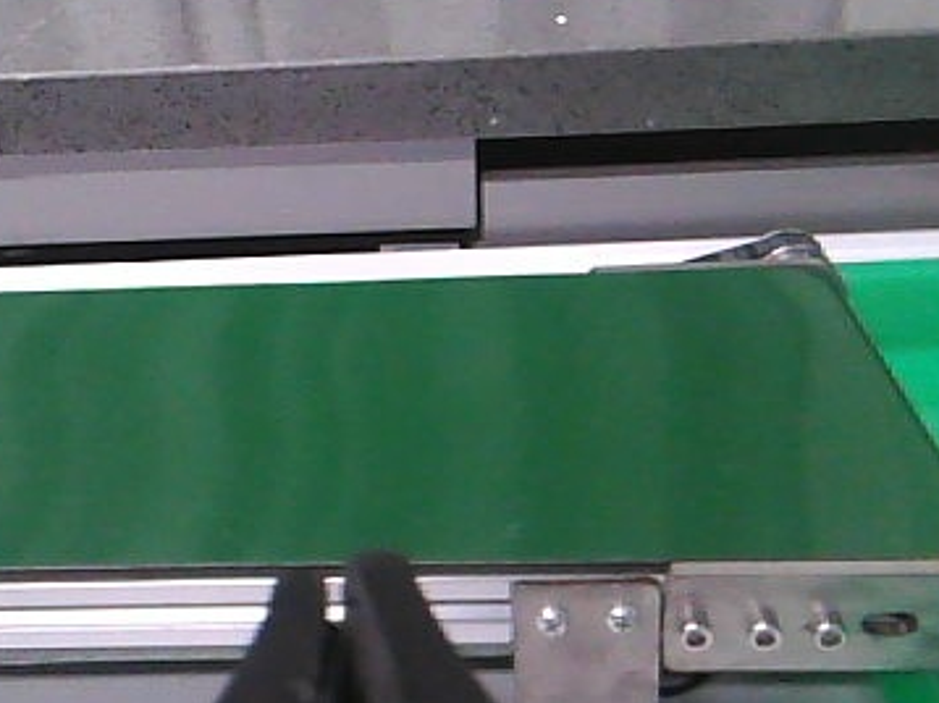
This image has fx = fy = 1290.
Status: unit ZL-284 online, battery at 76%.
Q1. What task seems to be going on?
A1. A gripper seems to be waiting over a conveyor belt, perhaps to pick up items.

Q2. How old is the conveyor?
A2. Can't tell from the photo.

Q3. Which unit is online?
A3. Unit ZL-284

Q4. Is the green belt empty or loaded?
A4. Empty

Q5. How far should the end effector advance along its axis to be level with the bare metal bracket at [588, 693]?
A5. 15.7 centimeters or so.

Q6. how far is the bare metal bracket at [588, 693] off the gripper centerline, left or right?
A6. My estimate is 5.7 centimeters to the right.

